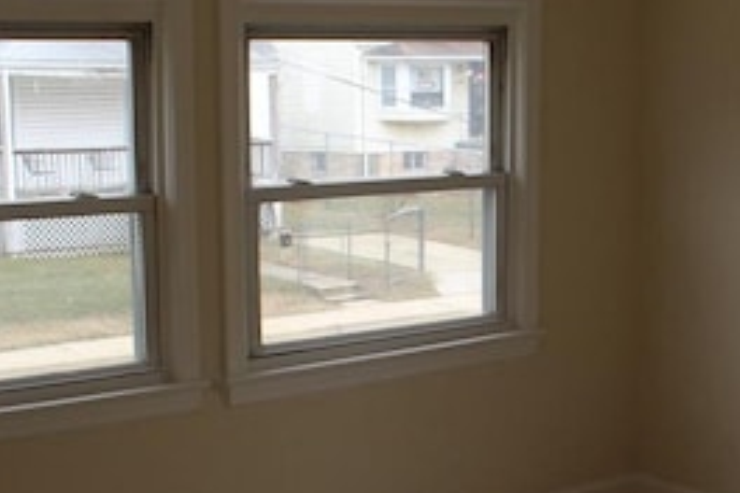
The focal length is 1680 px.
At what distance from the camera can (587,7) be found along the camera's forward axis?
5424 millimetres

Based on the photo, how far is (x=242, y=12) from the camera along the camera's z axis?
15.2 feet

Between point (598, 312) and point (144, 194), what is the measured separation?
1.76 metres

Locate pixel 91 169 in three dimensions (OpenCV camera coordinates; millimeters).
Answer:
(-727, -199, 4502)

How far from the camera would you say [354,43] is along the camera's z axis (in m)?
4.99

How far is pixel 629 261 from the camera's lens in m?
5.66

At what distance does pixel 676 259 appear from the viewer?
18.2ft

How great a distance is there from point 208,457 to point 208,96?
99 cm

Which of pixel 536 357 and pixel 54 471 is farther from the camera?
pixel 536 357

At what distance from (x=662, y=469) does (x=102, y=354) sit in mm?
2074

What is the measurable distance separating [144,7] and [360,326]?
1.19 m

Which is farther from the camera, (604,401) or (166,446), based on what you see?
(604,401)

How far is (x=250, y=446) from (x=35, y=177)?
98 centimetres

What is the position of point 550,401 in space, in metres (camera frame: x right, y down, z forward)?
(0.60, 0.51, 5.51)

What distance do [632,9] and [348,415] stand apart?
168cm

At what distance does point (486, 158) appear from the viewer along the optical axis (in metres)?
5.36

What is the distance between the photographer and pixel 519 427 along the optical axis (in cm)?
543

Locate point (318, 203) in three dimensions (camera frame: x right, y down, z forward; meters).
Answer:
(-0.15, -0.13, 4.96)

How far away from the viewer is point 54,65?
14.5 feet

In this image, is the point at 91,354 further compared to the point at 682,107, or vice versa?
the point at 682,107

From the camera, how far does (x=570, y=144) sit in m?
5.45
